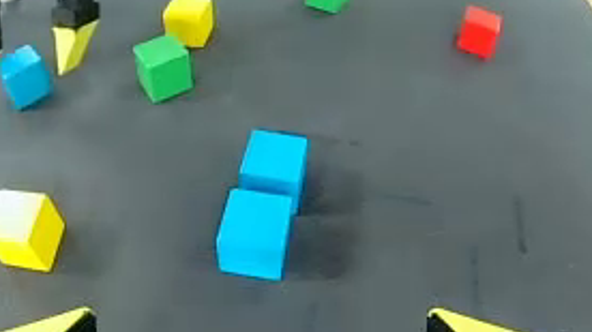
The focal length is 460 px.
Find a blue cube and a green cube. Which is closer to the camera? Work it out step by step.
Blue cube: pixel (256, 221), depth ≈ 20.1 cm
Green cube: pixel (161, 56), depth ≈ 28.2 cm
Depths: 20.1 < 28.2
Answer: blue cube
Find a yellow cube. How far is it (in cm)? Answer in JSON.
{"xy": [22, 228], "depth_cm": 19.1}
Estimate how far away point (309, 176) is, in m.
0.257
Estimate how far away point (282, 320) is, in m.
0.200
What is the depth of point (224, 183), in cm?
25.3
